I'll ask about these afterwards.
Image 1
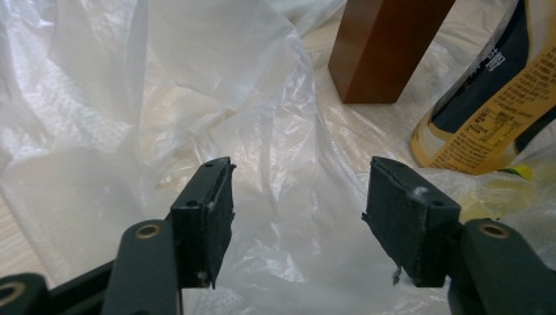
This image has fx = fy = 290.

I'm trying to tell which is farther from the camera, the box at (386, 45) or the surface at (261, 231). the box at (386, 45)
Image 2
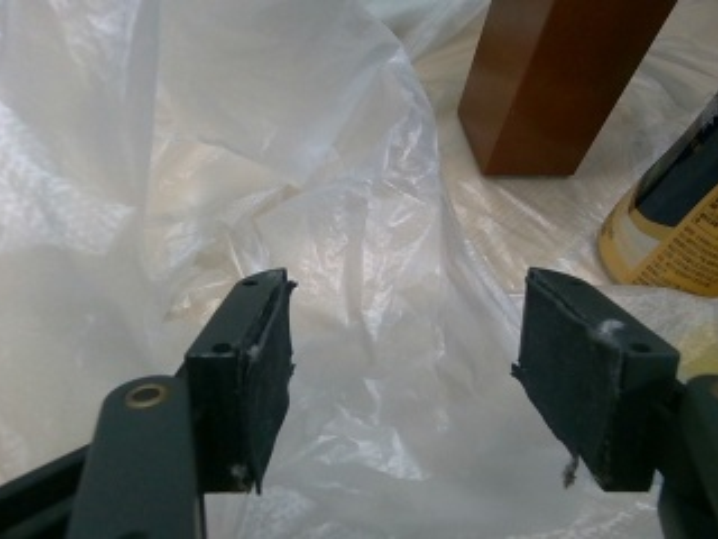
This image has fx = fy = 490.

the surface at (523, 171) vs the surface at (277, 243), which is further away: the surface at (523, 171)
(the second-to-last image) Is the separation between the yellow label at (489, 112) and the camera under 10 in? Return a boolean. true
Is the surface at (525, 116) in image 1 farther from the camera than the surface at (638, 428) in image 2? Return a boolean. true
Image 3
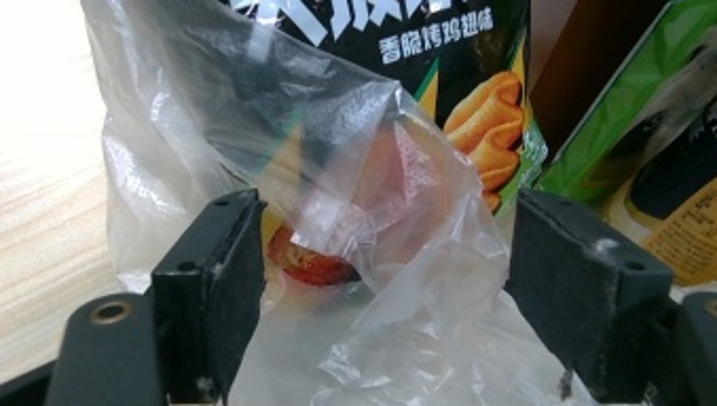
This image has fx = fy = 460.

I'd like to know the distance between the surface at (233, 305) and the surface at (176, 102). 2.0 in
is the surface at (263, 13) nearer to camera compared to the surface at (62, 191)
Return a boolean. true
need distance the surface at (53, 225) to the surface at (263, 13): 6.3 in
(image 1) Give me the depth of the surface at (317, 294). 5.7 in
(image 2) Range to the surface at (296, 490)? 5.7 in
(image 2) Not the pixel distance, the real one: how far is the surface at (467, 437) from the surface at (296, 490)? 2.2 in
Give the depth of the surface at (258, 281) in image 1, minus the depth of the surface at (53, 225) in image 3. -1.9 in
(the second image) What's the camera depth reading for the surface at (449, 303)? 7.3 in
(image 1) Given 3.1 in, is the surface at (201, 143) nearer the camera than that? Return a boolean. false
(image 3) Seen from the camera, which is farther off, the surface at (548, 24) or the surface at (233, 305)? the surface at (548, 24)
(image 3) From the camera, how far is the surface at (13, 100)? 9.2 in
